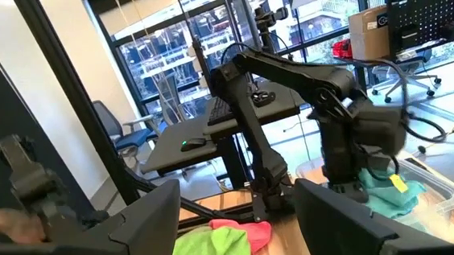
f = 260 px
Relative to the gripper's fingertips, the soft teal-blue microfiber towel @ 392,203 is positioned 28.6 centimetres right, 19.0 centimetres down and 27.6 centimetres forward.
